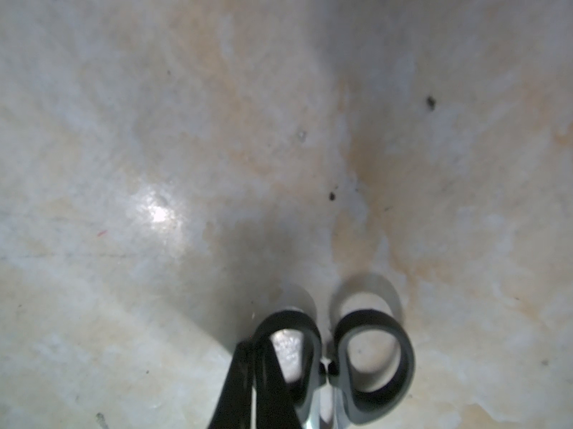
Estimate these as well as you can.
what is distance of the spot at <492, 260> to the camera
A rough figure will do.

79 mm

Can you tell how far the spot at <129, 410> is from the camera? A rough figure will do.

88 mm

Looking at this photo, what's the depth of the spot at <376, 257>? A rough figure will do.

74 mm

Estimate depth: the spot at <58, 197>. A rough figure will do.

60 mm

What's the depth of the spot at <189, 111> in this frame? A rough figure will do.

56 mm

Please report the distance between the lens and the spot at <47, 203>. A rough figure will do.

60 mm

